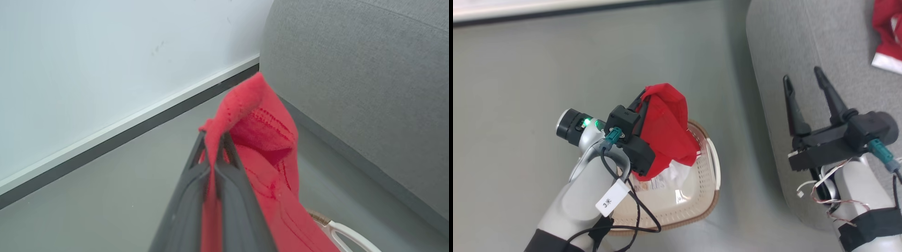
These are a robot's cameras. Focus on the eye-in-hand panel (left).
[request] Can you tell me which is farther away, the point at [427, 168] or the point at [290, 42]?
[reply] the point at [290, 42]
[request] Depth to the point at [81, 54], please.
[reply] approximately 37.3 centimetres
[request] How far off is the point at [299, 90] from whoever took this picture?
[reply] approximately 43.3 centimetres
